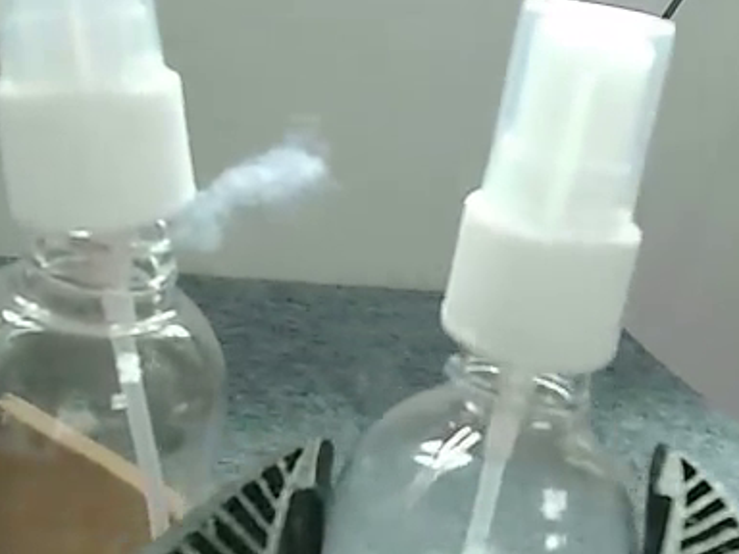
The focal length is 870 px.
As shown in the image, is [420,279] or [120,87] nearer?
[120,87]

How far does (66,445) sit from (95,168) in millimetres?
37

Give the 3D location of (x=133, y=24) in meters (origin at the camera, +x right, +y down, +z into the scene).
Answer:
(-0.027, -0.029, 0.102)

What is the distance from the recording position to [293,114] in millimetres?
368

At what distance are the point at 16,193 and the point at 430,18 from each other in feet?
0.96

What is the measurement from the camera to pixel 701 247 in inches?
19.49

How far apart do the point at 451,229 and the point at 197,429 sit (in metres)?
0.32

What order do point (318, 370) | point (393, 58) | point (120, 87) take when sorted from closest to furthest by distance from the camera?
point (120, 87)
point (318, 370)
point (393, 58)

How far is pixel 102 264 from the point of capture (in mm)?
108

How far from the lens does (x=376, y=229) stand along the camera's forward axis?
1.355 feet

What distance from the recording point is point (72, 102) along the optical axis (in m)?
0.10

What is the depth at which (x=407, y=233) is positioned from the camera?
0.42 m

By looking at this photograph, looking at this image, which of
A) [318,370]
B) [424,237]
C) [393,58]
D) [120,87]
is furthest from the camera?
[424,237]

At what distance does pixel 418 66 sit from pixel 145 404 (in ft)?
0.96

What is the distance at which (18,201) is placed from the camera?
0.11 m

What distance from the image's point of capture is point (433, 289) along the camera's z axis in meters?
0.44

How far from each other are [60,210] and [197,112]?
255 millimetres

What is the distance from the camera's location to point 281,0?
1.128 ft

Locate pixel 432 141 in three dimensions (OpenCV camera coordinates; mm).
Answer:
(29, -63, 403)

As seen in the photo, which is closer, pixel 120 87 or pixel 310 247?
pixel 120 87

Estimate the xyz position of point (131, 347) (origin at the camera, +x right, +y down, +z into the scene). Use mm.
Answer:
(-30, 9, 113)

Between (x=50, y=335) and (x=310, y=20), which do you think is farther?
(x=310, y=20)

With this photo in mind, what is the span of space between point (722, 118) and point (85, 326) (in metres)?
0.42
